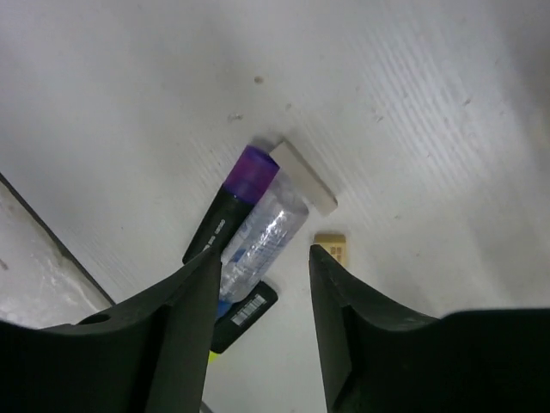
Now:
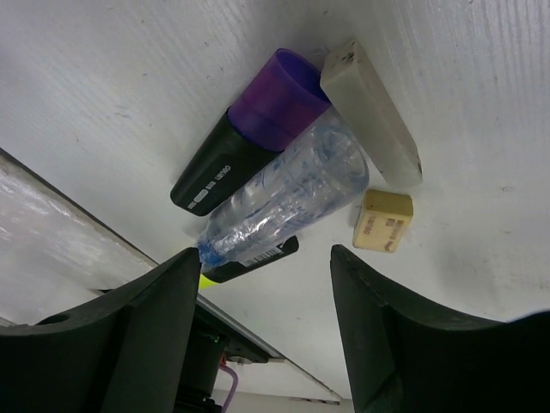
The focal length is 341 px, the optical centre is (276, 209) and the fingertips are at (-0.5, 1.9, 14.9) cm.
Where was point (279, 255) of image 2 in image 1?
[264, 305]
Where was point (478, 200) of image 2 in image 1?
[386, 230]
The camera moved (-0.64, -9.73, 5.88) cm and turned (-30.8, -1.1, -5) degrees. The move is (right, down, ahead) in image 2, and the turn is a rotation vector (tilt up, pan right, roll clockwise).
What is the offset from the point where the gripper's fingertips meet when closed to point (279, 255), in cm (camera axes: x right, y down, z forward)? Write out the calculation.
In image 1: (264, 305)
Lens distortion: small
Corrected for the turn = (264, 305) rotated by (30.8, 1.1, 5) degrees = (271, 116)
Disparity in y = 116 - 255 = -139 px
Pixels from centre = 116 - 209 = -93 px
Depth = (focal length * move down - pixels from centre * move ahead) / disparity = (341 * (-9.73) - (-93) * 5.88) / (-139) = (-3317.93 - (-546.84)) / (-139) = -2771.09 / (-139) = 19.9 cm
Right of the camera = (x - centre x) * depth / focal length = (279 - 276) * 19.9 / 341 = 0.2 cm
Down from the camera = (y - centre y) * depth / focal length = (255 - 209) * 19.9 / 341 = 2.7 cm
From the fingertips = (right, down, depth) - fingertips = (0.2, 2.7, 19.9) - (-0.5, 1.9, 14.9) = (0.7, 0.8, 5.0) cm
Would the fingertips close on that exact spot? no
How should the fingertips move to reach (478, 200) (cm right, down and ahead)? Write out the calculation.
In image 1: (386, 230)
Lens distortion: small
Corrected for the turn = (386, 230) rotated by (30.8, 1.1, 5) degrees = (413, 45)
Disparity in y = 45 - 200 = -155 px
Pixels from centre = 45 - 209 = -164 px
Depth = (focal length * move down - pixels from centre * move ahead) / disparity = (341 * (-9.73) - (-164) * 5.88) / (-155) = (-3317.93 - (-964.32)) / (-155) = -2353.61 / (-155) = 15.2 cm
Right of the camera = (x - centre x) * depth / focal length = (478 - 276) * 15.2 / 341 = 9.0 cm
Down from the camera = (y - centre y) * depth / focal length = (200 - 209) * 15.2 / 341 = -0.4 cm
From the fingertips = (right, down, depth) - fingertips = (9.0, -0.4, 15.2) - (-0.5, 1.9, 14.9) = (9.5, -2.3, 0.3) cm
Would the fingertips close on that exact spot? no
